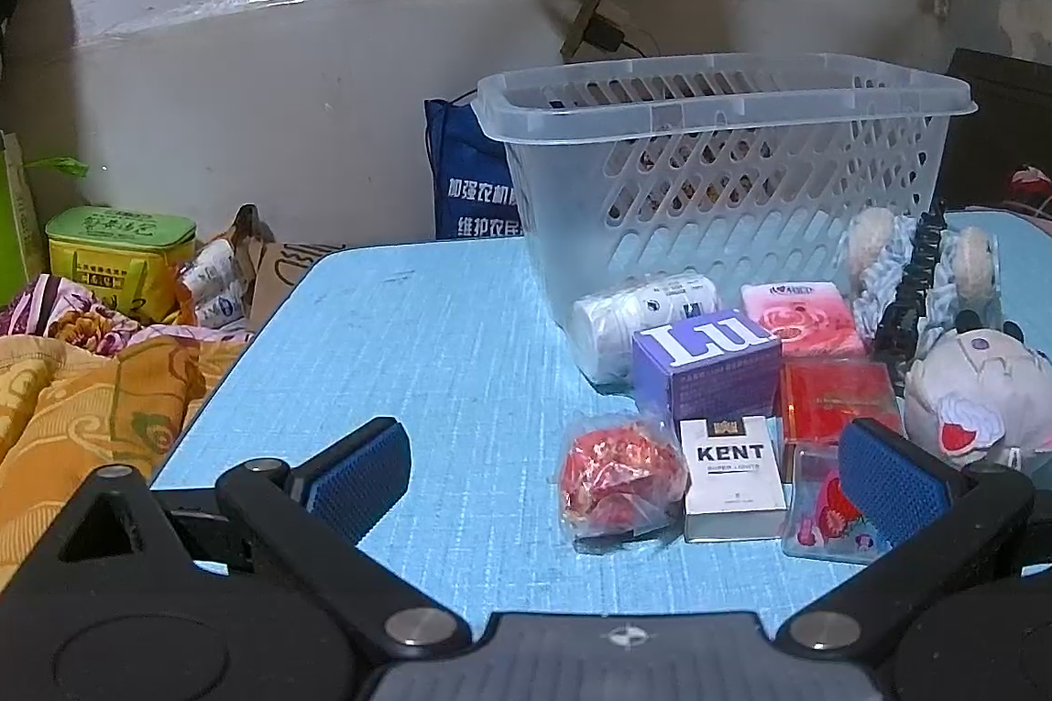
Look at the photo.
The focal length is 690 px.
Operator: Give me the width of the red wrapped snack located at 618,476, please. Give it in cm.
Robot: around 4.5 centimeters
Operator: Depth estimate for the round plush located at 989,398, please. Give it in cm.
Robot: around 21.8 centimeters
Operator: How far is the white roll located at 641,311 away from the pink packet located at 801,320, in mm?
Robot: around 78 millimeters
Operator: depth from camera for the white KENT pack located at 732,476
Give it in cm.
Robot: around 24.1 centimeters
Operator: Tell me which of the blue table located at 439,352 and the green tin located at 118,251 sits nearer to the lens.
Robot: the blue table
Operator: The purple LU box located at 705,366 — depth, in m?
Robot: around 0.275 meters
